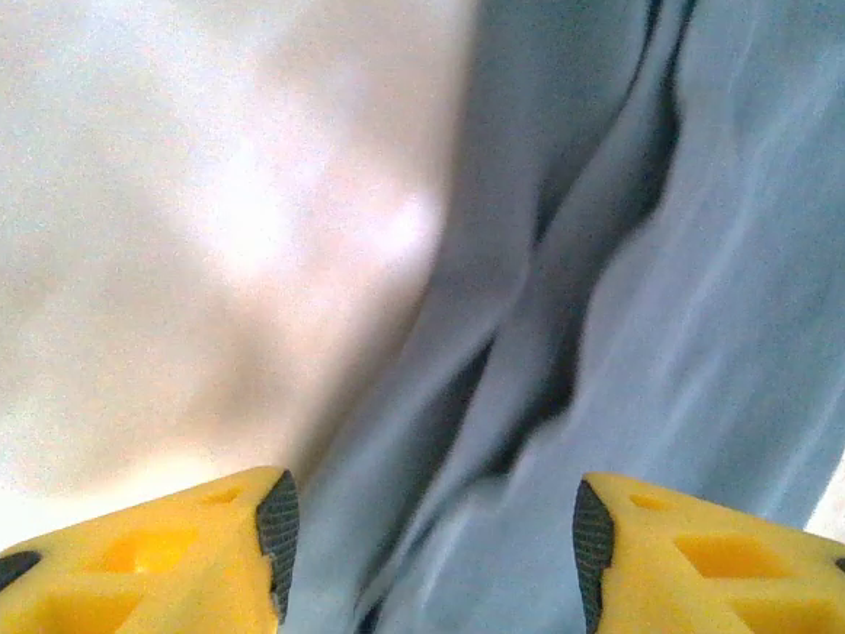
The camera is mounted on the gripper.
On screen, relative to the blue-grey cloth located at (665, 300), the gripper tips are lower.
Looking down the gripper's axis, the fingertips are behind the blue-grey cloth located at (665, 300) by 7.6 cm.
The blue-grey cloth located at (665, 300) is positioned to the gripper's right.
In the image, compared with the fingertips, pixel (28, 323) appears higher.
